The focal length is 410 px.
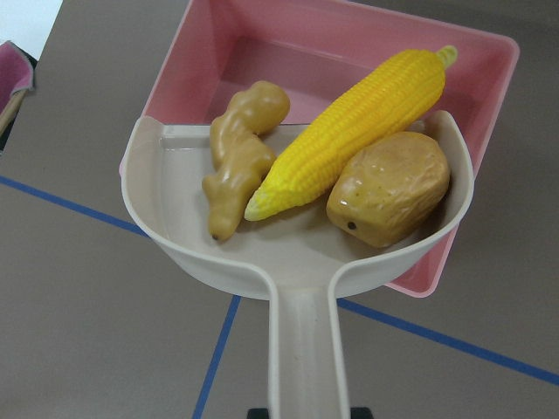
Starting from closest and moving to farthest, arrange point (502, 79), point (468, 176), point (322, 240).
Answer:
1. point (468, 176)
2. point (322, 240)
3. point (502, 79)

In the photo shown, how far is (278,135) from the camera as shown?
26.4 centimetres

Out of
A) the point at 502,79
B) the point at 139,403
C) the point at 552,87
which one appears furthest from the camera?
the point at 139,403

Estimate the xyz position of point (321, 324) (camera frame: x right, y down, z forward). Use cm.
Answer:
(1.6, 4.3, 15.5)

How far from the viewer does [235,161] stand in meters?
0.24

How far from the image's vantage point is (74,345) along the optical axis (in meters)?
0.51

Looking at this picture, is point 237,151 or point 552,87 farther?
point 552,87

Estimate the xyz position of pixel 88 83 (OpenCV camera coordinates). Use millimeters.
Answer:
(-265, -178, 561)

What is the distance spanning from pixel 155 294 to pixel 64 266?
0.14 meters

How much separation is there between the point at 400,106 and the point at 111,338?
1.435ft

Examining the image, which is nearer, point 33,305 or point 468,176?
point 468,176

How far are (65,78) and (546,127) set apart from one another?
60.7 centimetres

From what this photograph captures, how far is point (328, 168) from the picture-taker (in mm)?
229

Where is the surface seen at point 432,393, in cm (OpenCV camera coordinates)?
(15.4, 18.3, 41.0)

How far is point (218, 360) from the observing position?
464mm

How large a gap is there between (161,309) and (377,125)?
0.36 meters

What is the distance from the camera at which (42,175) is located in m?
0.56

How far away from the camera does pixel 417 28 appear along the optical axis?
387 millimetres

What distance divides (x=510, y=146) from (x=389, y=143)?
275mm

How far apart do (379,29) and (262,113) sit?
0.23m

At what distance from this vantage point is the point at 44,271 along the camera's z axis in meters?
0.53

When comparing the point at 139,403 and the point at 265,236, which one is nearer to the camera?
the point at 265,236

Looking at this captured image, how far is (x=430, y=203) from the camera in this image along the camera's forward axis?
21.5 cm
